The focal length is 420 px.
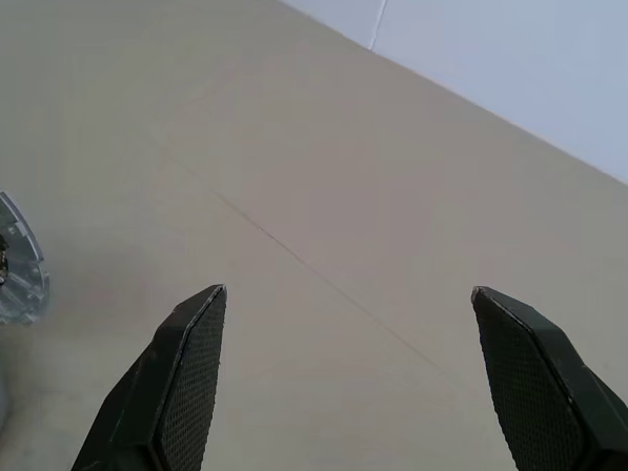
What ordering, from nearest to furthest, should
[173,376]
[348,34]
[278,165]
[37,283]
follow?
[173,376], [37,283], [278,165], [348,34]

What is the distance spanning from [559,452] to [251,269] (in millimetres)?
224

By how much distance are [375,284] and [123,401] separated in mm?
236

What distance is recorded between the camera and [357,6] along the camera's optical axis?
2.040 feet

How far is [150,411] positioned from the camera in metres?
0.064

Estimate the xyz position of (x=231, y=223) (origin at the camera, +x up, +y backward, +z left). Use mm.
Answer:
(9, -305, 60)

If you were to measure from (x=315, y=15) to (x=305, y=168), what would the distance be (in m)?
0.422

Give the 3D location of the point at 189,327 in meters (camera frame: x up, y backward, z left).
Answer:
(-0.018, -0.081, 0.025)

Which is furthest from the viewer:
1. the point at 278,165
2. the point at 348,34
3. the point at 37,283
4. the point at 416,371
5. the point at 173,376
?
the point at 348,34

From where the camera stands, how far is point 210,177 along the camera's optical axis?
1.101 feet

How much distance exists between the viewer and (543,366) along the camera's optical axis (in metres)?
0.074

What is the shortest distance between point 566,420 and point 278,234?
9.77 inches

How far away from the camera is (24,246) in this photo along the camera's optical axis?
0.155 metres

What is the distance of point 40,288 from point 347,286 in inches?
7.12

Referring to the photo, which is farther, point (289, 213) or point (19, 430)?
point (289, 213)

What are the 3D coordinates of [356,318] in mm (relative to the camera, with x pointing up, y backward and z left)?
(-53, -266, -27)

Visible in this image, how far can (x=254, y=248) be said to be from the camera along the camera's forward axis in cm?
29.1

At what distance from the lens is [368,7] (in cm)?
61.2

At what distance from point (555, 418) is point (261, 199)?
0.914 feet

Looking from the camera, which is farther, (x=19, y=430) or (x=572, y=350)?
(x=19, y=430)

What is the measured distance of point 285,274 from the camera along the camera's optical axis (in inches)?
11.02

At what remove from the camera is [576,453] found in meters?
0.064

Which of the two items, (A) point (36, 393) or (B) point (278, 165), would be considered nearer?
(A) point (36, 393)
